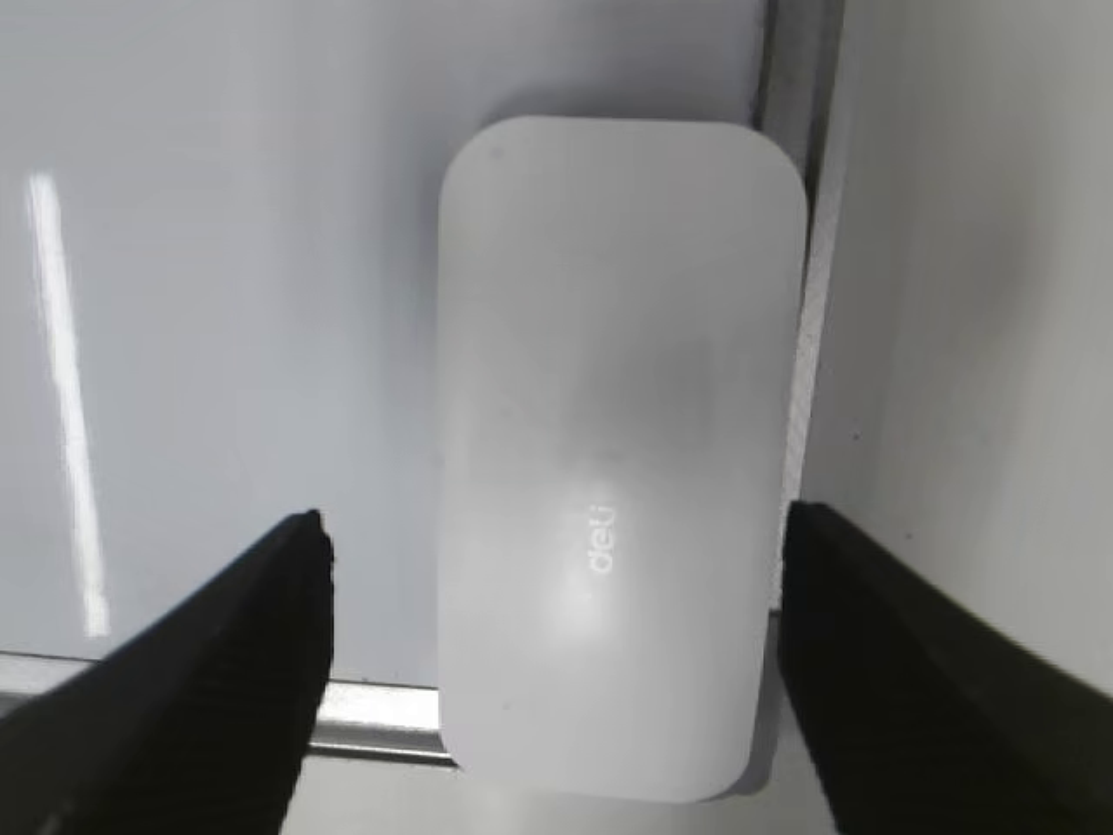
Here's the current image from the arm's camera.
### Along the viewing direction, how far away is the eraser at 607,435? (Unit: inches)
Around 5.9 in.

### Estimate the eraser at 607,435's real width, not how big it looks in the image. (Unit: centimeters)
About 6.1 cm, judging by the image.

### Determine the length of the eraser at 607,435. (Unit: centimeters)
That's around 12.5 cm.

